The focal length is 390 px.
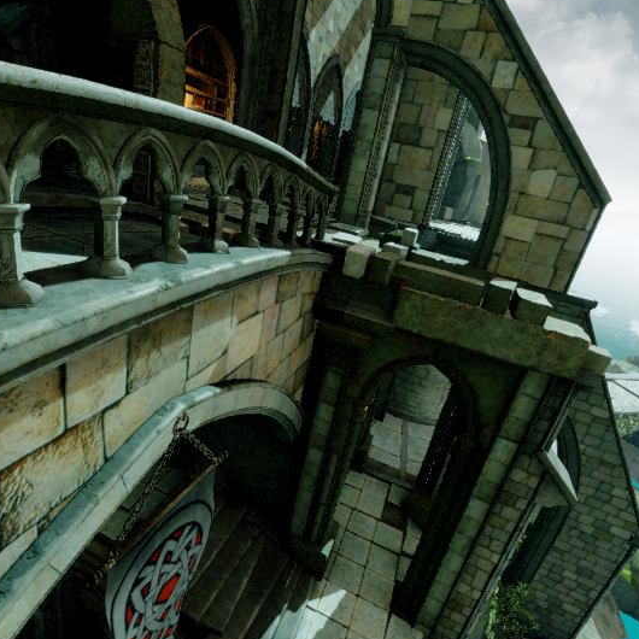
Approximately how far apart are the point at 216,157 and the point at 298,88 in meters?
11.9

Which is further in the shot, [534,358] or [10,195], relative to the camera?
[534,358]

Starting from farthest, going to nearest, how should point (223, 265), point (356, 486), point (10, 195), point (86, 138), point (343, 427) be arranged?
point (356, 486) > point (343, 427) > point (223, 265) > point (86, 138) > point (10, 195)

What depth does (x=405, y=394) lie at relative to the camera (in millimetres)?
16786

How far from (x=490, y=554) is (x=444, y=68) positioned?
10837mm

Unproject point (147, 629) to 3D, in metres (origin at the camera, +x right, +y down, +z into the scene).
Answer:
(-2.08, 3.75, 4.75)

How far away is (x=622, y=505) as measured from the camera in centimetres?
1071

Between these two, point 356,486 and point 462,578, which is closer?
point 462,578

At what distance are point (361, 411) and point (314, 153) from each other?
41.2 ft

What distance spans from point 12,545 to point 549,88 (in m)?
11.3

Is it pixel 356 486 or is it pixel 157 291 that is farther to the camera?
pixel 356 486

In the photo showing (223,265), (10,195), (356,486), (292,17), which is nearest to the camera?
(10,195)

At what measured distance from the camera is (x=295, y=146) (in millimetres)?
14626

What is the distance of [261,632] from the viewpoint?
8.24 meters

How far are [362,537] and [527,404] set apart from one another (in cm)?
683

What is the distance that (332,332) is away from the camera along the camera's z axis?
7.30m

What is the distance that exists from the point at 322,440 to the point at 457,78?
899 centimetres

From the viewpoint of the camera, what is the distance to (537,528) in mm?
12078

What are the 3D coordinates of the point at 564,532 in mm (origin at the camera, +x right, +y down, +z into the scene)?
(7158, 6200, 11515)

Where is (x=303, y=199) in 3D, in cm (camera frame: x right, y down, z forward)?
(-26, -189, 599)

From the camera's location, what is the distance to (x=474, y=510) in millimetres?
7747

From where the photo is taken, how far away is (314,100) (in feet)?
48.1

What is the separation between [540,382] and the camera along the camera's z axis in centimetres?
658
